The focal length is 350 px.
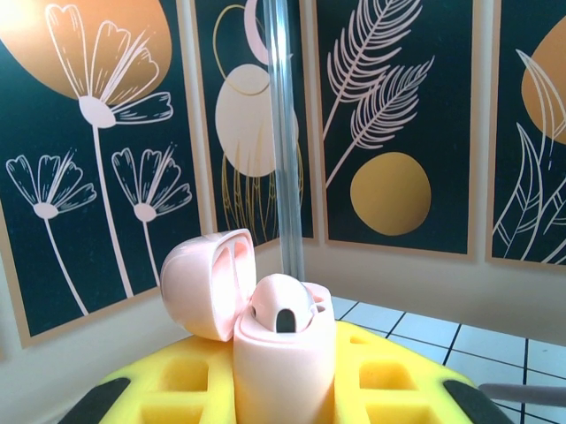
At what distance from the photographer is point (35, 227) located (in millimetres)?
462

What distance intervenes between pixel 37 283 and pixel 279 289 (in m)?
0.52

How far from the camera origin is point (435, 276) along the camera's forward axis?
72.1cm

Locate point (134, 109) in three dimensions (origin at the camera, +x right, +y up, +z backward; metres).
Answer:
(-0.238, 0.169, -0.566)

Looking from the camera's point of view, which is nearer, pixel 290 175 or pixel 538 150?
pixel 538 150

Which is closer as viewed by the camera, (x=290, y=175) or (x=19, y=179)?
(x=19, y=179)

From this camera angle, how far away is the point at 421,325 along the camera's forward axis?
63.9cm

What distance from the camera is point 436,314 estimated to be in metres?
0.73

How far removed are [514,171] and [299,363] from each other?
0.69 meters

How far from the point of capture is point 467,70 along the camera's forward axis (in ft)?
2.04

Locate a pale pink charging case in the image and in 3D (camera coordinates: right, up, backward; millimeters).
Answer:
[283, 362], at (0, -26, -60)

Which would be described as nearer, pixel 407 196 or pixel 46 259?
pixel 46 259

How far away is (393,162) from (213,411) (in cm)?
73.5

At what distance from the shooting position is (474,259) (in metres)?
0.67

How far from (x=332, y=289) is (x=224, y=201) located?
356 millimetres

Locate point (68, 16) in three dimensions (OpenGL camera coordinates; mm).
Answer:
(-295, 274, -479)

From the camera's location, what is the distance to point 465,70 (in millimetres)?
624

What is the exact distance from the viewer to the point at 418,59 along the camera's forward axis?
0.67 meters
